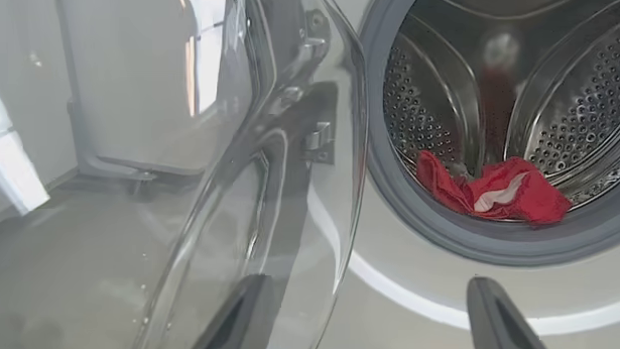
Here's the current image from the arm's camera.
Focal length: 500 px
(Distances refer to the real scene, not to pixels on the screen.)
measured distance the point at column 416, row 229 to the point at column 600, row 65 - 14.0 in
the point at column 446, row 288 / the point at column 457, row 126 distance - 13.4 in
the point at column 393, row 245 z-depth - 19.0 in
the point at column 458, row 326 camera distance - 18.7 in
distance from camera to the point at column 416, row 229 - 18.7 in
the point at column 457, row 126 depth from viewpoint - 29.5 in
the point at column 446, row 288 observed depth - 19.1 in
distance from camera to the point at column 600, row 65 - 23.6 in
